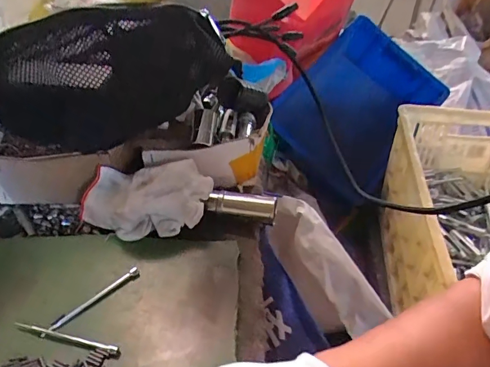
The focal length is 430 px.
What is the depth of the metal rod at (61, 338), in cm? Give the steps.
Edge pixels: (15, 325), (120, 351)
True span ≈ 8.6 cm
Span in the image = sqrt((120 - 15)^2 + (351 - 325)^2) = 108 px
Depth = focal length * true span / span in the image = 430 * 8.6 / 108 = 34.2 cm
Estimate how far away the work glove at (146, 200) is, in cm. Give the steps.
Edge pixels: (80, 200), (212, 190)
True span ≈ 12.9 cm
Span in the image = sqrt((212 - 80)^2 + (200 - 190)^2) = 132 px
Depth = focal length * true span / span in the image = 430 * 12.9 / 132 = 42.0 cm
